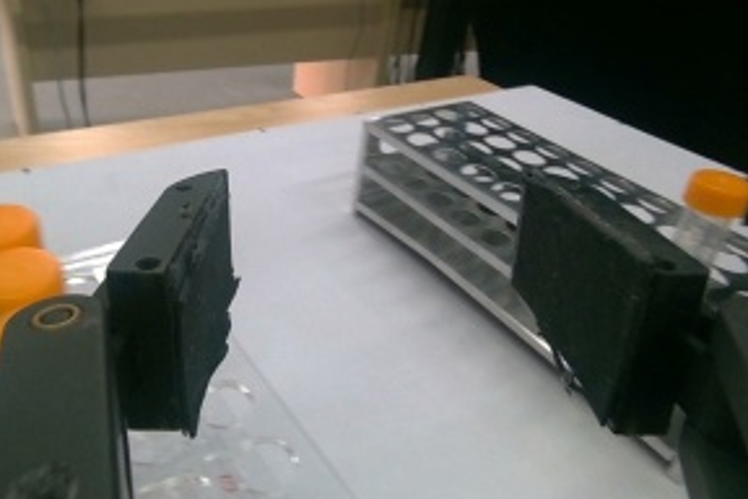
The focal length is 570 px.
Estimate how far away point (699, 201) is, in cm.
21.4
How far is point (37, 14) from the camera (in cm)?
140.8
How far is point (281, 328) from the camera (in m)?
0.301
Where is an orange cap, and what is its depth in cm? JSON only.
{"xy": [720, 191], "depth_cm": 20.9}
